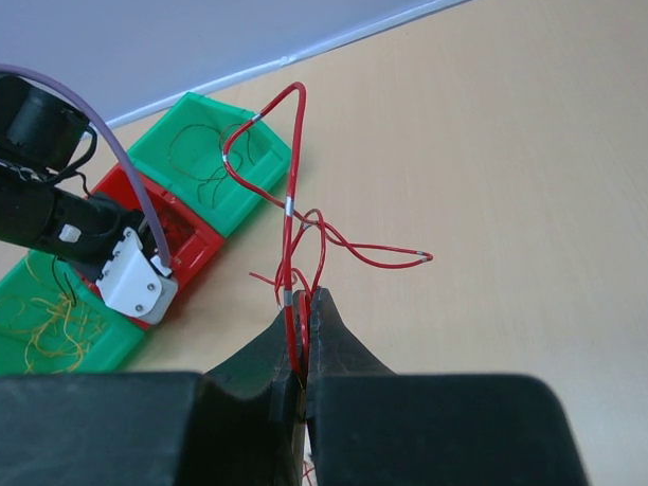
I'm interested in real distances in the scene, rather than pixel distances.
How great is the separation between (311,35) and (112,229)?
433mm

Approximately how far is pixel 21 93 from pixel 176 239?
0.607 feet

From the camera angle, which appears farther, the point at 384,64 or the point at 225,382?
the point at 384,64

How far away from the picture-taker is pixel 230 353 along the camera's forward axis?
38.6 cm

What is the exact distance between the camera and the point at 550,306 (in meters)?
0.301

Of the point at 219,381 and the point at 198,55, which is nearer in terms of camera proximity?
the point at 219,381

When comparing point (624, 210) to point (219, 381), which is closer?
point (219, 381)

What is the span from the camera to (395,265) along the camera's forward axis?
0.368 m

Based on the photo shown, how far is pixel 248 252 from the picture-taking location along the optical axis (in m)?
0.447

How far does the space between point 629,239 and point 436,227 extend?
143 mm

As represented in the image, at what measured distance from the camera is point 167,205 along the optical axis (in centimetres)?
44.2

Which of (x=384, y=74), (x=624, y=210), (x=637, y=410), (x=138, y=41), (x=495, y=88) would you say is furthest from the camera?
(x=138, y=41)

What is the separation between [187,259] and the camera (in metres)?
0.420

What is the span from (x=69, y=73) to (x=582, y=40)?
0.744 metres

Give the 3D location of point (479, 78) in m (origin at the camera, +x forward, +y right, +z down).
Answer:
(0.452, 0.169, -0.179)

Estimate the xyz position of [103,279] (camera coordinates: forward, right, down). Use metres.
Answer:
(0.349, -0.185, 0.030)

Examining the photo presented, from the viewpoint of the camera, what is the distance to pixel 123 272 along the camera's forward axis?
1.099 feet

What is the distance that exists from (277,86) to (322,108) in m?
0.110

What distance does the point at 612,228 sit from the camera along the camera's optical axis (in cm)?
31.3

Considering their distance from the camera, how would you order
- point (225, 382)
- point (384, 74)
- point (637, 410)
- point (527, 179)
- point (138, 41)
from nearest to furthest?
point (225, 382) < point (637, 410) < point (527, 179) < point (384, 74) < point (138, 41)

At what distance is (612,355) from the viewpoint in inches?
10.63

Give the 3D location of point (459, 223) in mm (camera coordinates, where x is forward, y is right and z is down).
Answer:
(366, 119, -17)

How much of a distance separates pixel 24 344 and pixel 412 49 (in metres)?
0.579
